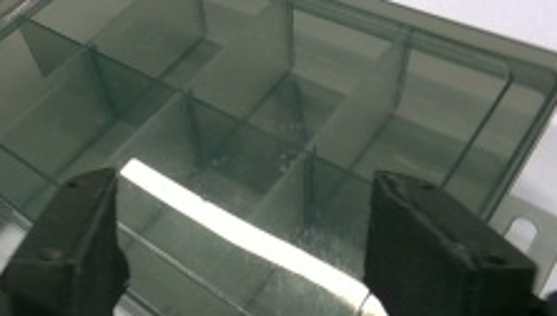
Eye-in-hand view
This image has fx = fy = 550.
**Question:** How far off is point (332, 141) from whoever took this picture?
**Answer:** 17.5 cm.

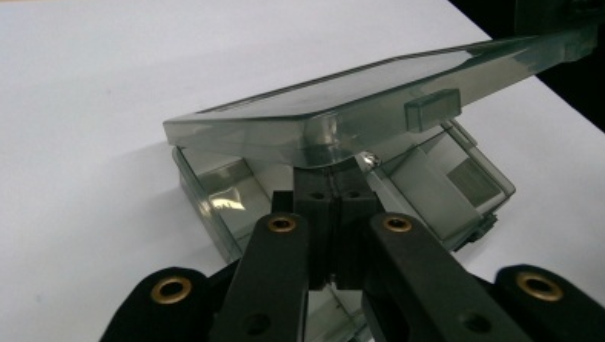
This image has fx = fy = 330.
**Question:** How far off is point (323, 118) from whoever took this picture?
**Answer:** 7.5 cm.

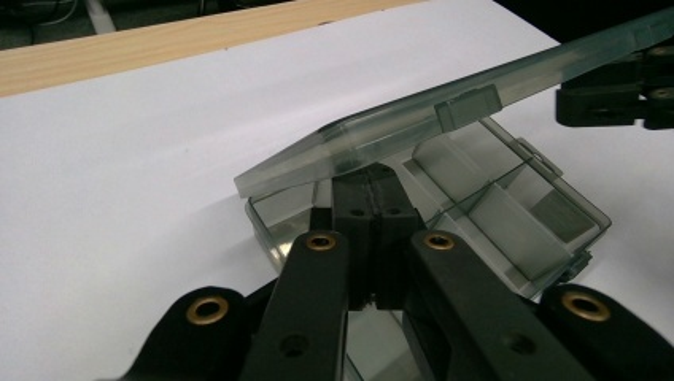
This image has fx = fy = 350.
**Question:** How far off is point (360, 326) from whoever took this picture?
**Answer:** 20.1 cm.

